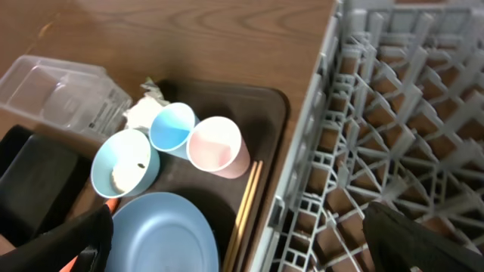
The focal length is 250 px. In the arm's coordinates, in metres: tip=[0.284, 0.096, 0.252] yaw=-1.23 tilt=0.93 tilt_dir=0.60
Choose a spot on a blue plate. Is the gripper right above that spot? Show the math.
Blue plate: pixel (163, 239)
Going straight down, the gripper lands at: (305, 247)
Offset right in the picture ≈ -0.212 m
Offset up in the picture ≈ 0.012 m
Picture right, in the arm's axes = (cos(yaw), sin(yaw)) = (cos(-1.23), sin(-1.23)) = (0.334, -0.942)
Picture up, in the arm's axes = (-sin(yaw), cos(yaw)) = (0.942, 0.334)
Move = offset right × picture right + offset up × picture up = -0.212 × (0.334, -0.942) + 0.012 × (0.942, 0.334) = (-0.060, 0.204) m
New position = tip + move = (0.284, 0.096) + (-0.060, 0.204) = (0.224, 0.300) m
Distance to move = √((-0.060)² + 0.204²) = 0.213 m
Lined up (within 0.02 m)? 0.213 ≥ 0.02, so no
